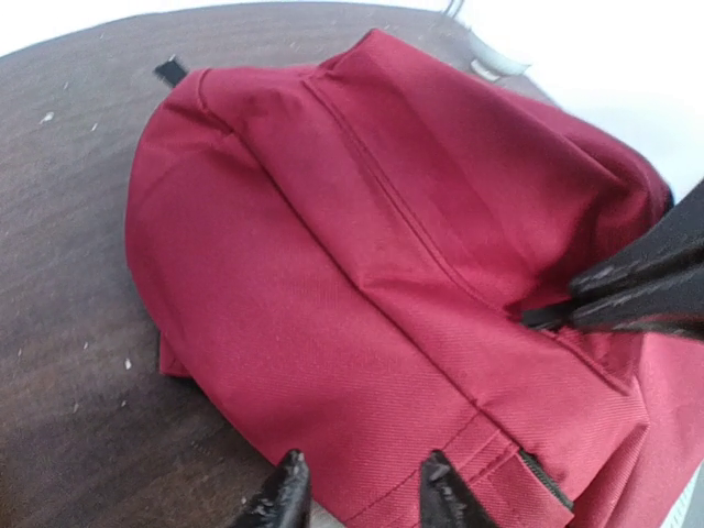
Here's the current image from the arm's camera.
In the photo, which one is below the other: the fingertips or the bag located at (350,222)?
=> The fingertips.
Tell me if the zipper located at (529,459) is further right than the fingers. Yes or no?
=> Yes.
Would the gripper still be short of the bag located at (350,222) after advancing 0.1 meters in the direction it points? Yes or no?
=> No.
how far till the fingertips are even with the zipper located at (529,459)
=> 0.4 inches.
